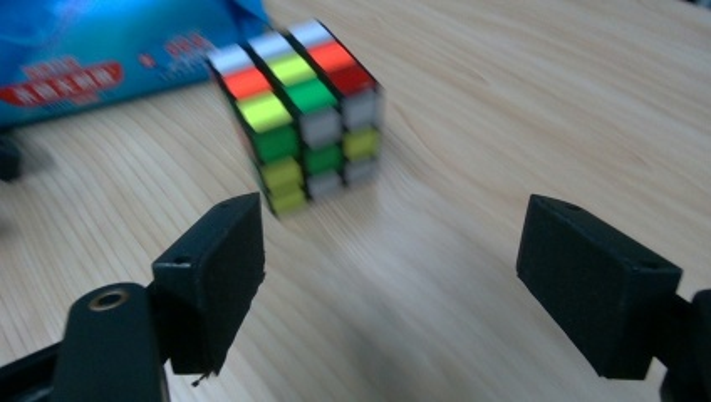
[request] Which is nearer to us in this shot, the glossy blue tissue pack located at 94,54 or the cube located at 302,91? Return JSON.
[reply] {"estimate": "cube"}
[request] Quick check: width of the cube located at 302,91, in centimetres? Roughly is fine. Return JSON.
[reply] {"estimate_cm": 6}
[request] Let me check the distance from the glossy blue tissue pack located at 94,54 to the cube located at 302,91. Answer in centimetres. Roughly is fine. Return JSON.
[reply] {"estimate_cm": 13}
